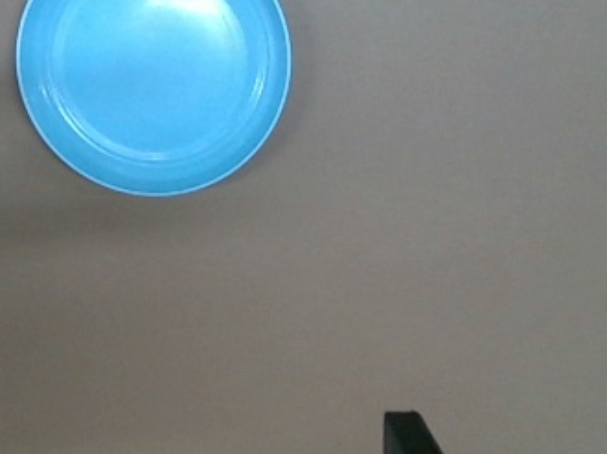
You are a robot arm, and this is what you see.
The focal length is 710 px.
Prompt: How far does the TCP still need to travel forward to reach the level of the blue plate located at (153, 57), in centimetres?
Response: 38.0

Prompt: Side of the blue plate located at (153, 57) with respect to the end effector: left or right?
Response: left

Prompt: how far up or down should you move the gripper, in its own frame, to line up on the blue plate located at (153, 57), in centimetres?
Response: 9.6 up

